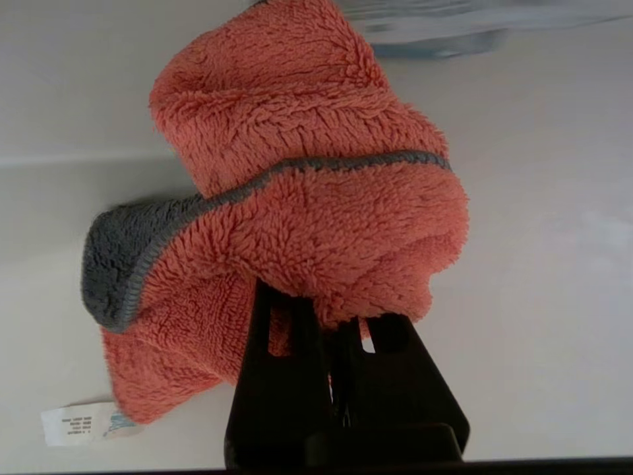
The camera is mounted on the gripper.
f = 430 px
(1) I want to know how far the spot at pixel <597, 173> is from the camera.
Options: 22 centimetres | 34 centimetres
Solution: 22 centimetres
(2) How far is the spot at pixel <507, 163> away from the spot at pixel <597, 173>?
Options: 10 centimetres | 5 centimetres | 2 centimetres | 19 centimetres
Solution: 5 centimetres
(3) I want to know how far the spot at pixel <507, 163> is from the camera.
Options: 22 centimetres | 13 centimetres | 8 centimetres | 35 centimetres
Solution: 22 centimetres
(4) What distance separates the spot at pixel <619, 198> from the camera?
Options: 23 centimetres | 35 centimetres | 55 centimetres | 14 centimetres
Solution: 23 centimetres
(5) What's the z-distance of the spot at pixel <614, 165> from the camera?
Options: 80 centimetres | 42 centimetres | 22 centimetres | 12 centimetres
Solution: 22 centimetres
